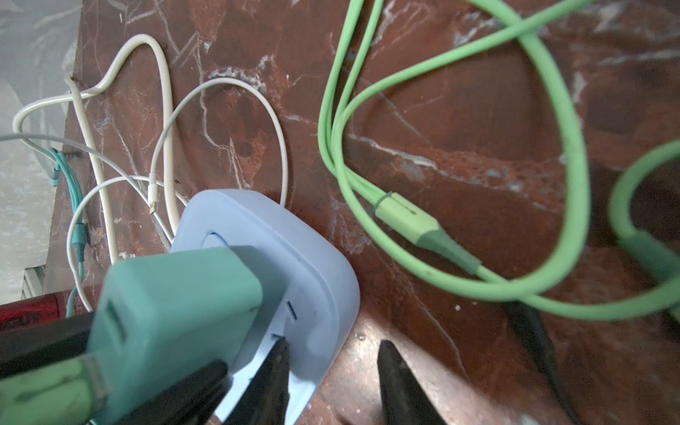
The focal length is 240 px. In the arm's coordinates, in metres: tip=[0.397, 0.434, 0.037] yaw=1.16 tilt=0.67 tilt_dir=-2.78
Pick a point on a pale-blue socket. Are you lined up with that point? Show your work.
Pale-blue socket: pixel (323, 272)
Going straight down, the gripper lands at: (328, 351)
Gap right in the picture ≈ -0.001 m
Gap up in the picture ≈ 0.029 m
Picture right, in the arm's axes = (cos(yaw), sin(yaw)) = (cos(1.16), sin(1.16)) = (0.399, 0.917)
Picture up, in the arm's axes = (-sin(yaw), cos(yaw)) = (-0.917, 0.399)
Move = gap right · picture right + gap up · picture up = -0.001 · (0.399, 0.917) + 0.029 · (-0.917, 0.399) = (-0.027, 0.011) m
Target = tip + move = (0.397, 0.434) + (-0.027, 0.011) = (0.370, 0.445) m
Length of the move = √((-0.027)² + 0.011²) = 0.029 m
Lined up (within 0.02 m)? 0.029 ≥ 0.02, so no
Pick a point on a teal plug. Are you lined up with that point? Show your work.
Teal plug: pixel (176, 305)
Going straight down, the gripper lands at: (328, 351)
Gap right in the picture ≈ -0.013 m
Gap up in the picture ≈ 0.030 m
Picture right, in the arm's axes = (cos(yaw), sin(yaw)) = (cos(1.16), sin(1.16)) = (0.399, 0.917)
Picture up, in the arm's axes = (-sin(yaw), cos(yaw)) = (-0.917, 0.399)
Move = gap right · picture right + gap up · picture up = -0.013 · (0.399, 0.917) + 0.030 · (-0.917, 0.399) = (-0.033, 0.000) m
Target = tip + move = (0.397, 0.434) + (-0.033, 0.000) = (0.364, 0.434) m
Length of the move = √((-0.033)² + 0.000²) = 0.033 m
Lined up (within 0.02 m)? 0.033 ≥ 0.02, so no
